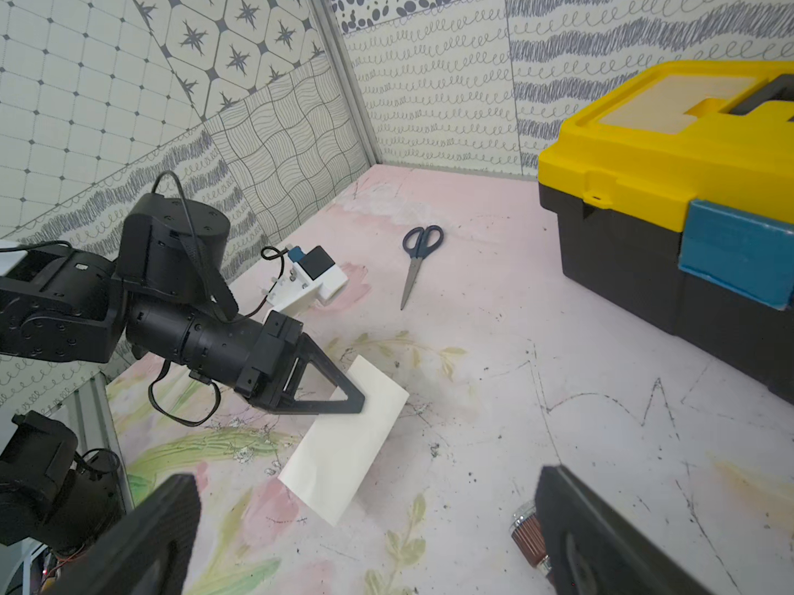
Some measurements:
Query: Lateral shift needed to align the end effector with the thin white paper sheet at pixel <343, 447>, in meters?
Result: 0.020 meters to the left
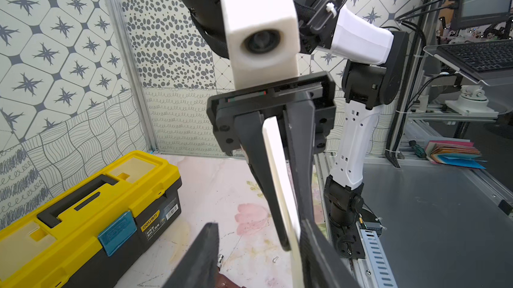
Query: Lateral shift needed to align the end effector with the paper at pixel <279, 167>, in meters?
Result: 0.012 meters to the right
